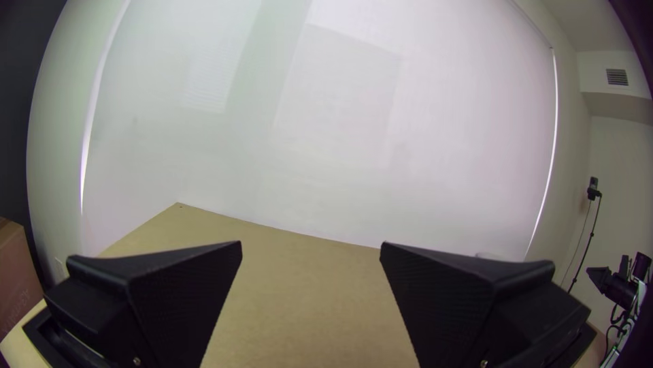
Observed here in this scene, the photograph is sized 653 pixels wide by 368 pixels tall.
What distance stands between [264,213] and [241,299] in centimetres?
30.0

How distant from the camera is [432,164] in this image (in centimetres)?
60.2

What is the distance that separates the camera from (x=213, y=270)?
0.079 metres

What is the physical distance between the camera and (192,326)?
6.0 cm

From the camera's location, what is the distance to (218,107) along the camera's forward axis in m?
0.505

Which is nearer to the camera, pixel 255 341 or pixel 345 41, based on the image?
pixel 255 341

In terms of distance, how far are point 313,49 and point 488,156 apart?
25.30 inches

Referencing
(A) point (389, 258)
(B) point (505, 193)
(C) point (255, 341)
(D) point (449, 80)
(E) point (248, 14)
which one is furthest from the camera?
(B) point (505, 193)

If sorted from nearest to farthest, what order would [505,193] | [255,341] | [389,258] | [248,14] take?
[389,258], [255,341], [248,14], [505,193]

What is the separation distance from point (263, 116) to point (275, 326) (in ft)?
1.442

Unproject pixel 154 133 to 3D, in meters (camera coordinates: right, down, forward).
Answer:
(-0.398, -0.136, 0.490)

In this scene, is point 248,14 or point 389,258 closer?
point 389,258

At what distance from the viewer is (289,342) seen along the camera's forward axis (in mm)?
224

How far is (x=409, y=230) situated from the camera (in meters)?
0.622

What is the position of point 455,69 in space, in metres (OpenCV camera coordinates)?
(0.440, -0.361, 0.555)

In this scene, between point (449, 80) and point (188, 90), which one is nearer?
point (188, 90)

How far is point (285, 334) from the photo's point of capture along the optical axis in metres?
0.237

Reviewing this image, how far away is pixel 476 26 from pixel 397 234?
2.583 ft

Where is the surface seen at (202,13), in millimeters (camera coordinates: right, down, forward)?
(-291, -462, 447)

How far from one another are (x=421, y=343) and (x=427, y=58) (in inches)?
27.60

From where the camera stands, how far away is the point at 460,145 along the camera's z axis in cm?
60.4

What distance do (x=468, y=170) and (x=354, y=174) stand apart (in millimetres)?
390

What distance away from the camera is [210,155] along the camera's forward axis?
20.63 inches
